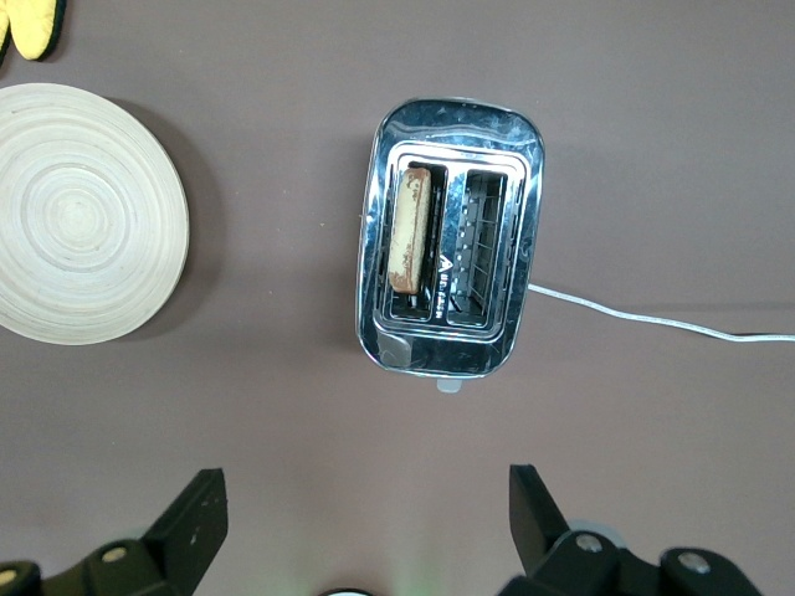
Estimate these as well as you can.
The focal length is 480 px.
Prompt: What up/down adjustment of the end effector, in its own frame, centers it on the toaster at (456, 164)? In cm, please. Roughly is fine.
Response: 15 up

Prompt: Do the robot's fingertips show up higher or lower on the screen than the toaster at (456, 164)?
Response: lower

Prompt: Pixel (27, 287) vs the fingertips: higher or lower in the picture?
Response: higher

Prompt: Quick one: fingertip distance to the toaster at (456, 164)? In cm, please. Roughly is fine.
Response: 31

